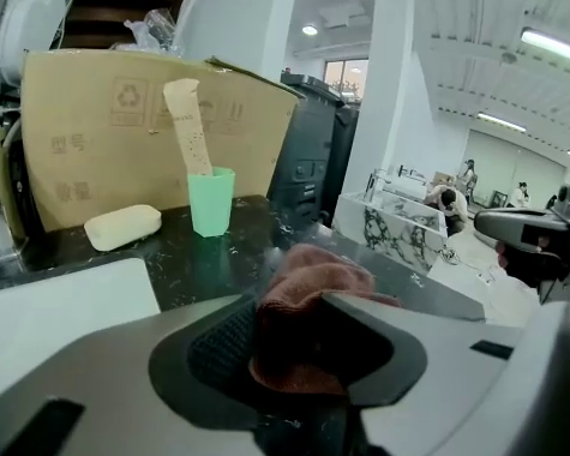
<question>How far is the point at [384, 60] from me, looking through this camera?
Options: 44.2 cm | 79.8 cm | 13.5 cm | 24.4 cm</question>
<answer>79.8 cm</answer>
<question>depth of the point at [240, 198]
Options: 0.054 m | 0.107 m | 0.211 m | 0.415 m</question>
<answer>0.415 m</answer>
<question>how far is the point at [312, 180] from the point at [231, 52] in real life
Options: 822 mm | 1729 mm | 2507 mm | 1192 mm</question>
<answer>822 mm</answer>
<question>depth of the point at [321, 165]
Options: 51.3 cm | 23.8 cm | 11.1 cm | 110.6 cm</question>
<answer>110.6 cm</answer>
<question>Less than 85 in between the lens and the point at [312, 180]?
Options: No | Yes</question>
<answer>Yes</answer>
